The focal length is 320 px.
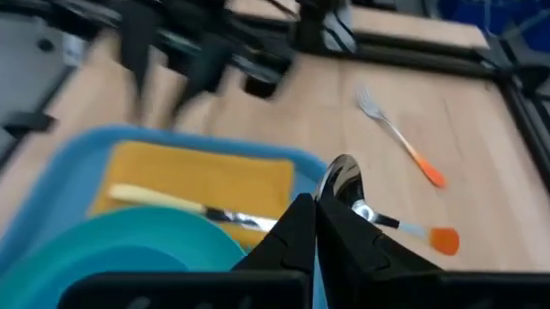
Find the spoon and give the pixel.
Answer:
[344, 181]

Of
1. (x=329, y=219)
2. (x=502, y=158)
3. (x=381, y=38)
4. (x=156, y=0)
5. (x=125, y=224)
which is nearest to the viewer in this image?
(x=329, y=219)

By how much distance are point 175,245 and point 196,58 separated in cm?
18.9

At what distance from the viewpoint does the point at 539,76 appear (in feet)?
1.761

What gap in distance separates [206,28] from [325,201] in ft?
0.608

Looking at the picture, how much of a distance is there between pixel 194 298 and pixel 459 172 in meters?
0.496

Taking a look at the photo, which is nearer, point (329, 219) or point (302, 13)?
point (329, 219)

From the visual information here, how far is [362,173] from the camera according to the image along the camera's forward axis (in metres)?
0.434

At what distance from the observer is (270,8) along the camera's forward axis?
61.7cm

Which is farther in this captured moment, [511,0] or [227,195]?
[511,0]

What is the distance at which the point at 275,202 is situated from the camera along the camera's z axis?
37.2 centimetres

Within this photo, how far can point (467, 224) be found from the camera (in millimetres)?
403

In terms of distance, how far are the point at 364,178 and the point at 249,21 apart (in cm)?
35.3

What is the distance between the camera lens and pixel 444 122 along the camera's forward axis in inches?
19.82

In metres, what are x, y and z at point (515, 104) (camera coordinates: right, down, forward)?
(0.410, -0.086, 0.528)

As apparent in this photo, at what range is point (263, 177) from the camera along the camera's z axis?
0.400m

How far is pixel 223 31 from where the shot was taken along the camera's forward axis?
23.6 cm

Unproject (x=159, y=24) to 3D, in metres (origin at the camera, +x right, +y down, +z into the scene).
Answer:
(-0.082, -0.092, 0.225)
